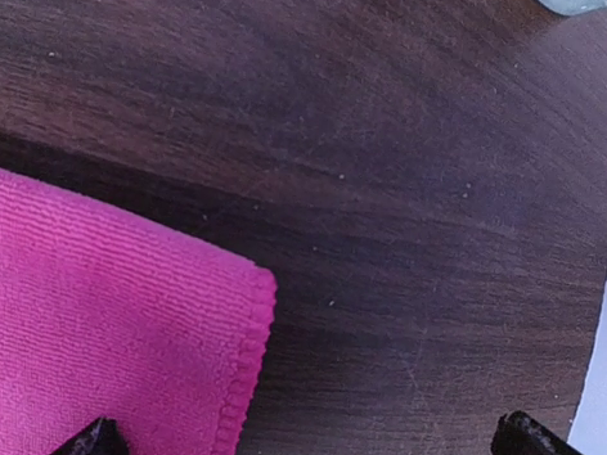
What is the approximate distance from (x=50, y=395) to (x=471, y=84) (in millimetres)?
159

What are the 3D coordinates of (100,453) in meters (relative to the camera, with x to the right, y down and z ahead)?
(-0.045, 0.050, 0.081)

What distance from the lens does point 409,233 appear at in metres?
0.13

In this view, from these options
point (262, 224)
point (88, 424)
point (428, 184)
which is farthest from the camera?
point (428, 184)

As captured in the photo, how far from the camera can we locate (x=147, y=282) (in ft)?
0.29

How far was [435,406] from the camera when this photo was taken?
13.8cm

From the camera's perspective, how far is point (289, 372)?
11.7 cm

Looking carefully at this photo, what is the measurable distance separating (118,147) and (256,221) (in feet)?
0.13

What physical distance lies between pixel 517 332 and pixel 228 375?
11.8 centimetres

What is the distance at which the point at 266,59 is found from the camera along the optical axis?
0.11 m

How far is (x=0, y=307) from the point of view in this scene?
0.08 metres

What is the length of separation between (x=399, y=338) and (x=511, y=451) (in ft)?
0.17

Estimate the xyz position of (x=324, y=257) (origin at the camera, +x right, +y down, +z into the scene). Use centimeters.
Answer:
(0.6, 0.8, 12.0)

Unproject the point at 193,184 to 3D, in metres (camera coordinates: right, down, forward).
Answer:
(-0.027, -0.011, 0.106)

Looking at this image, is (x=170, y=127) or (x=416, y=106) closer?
(x=170, y=127)

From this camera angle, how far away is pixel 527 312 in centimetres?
15.7

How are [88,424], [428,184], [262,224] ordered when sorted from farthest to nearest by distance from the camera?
1. [428,184]
2. [262,224]
3. [88,424]

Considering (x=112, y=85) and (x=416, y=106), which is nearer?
(x=112, y=85)

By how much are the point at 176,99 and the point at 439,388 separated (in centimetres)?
12.3

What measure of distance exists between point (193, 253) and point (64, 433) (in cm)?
5.3

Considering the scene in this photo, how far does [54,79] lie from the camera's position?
91mm

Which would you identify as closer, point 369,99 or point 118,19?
point 118,19

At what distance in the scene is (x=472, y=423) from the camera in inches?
5.77
